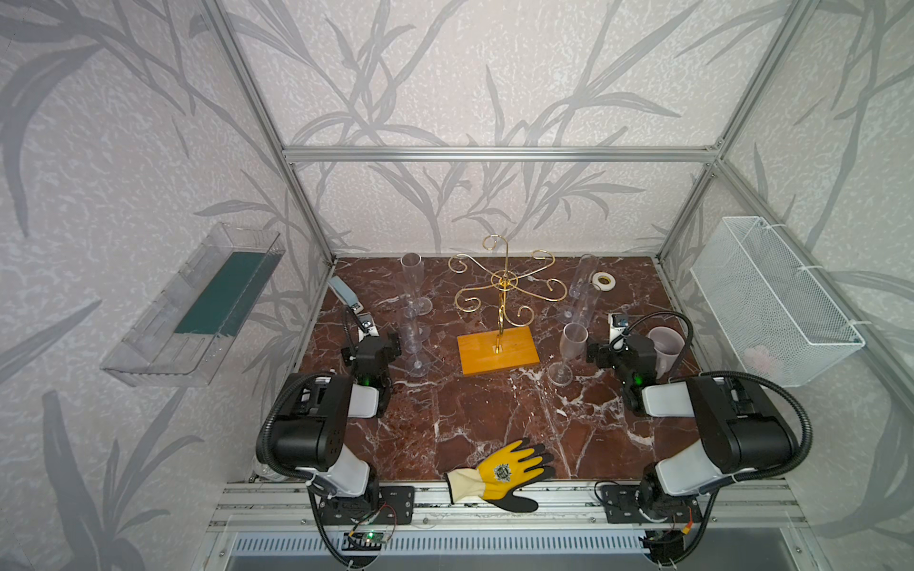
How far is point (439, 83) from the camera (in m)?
0.851
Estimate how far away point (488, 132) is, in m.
0.945
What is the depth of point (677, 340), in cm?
92.7
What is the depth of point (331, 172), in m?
1.025
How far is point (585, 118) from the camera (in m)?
0.918
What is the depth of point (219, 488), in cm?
75.7
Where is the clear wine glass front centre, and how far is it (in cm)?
(585, 288), 102.2 cm
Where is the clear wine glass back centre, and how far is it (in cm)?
(413, 331), 84.0 cm
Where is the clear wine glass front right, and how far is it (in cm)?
(584, 296), 97.6 cm
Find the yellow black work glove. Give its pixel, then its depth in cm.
(497, 481), 75.8 cm
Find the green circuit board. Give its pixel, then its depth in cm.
(377, 537), 71.4 cm
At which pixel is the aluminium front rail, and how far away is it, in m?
(438, 506), 0.766 m
